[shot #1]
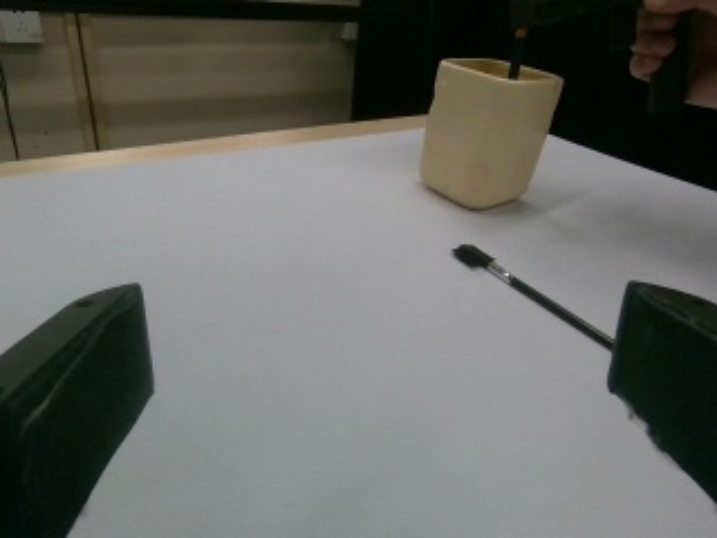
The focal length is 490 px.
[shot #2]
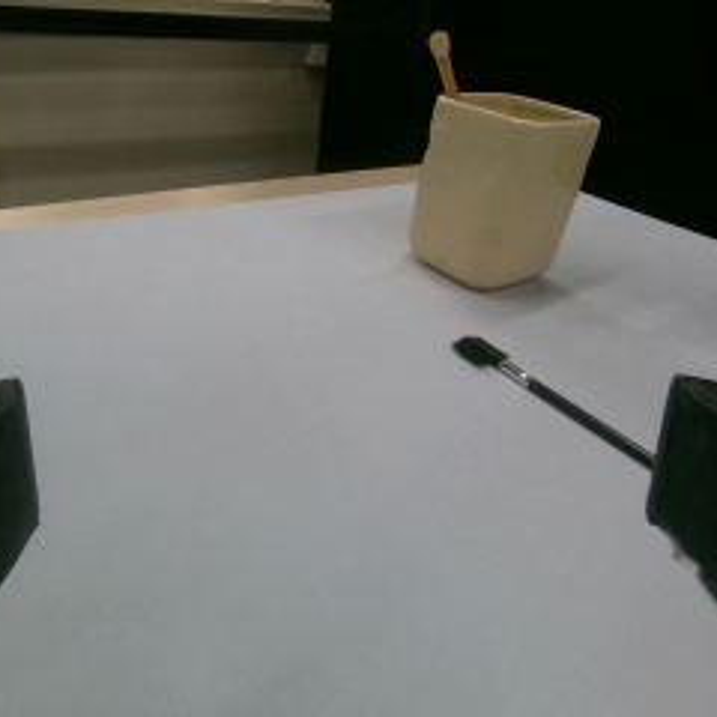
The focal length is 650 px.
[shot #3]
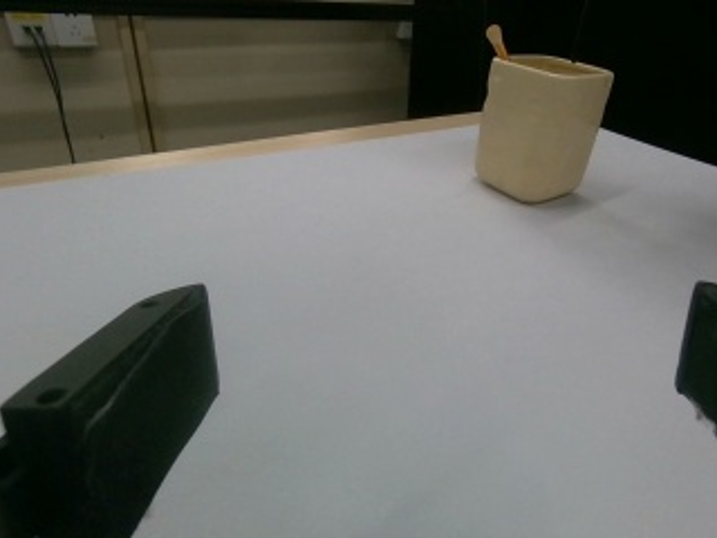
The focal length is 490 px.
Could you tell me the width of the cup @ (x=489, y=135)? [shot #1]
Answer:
I'd estimate 9.6 cm.
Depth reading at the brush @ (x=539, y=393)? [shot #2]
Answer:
That's 32.8 cm.
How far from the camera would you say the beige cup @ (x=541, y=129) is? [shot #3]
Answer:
Maybe 39.2 cm.
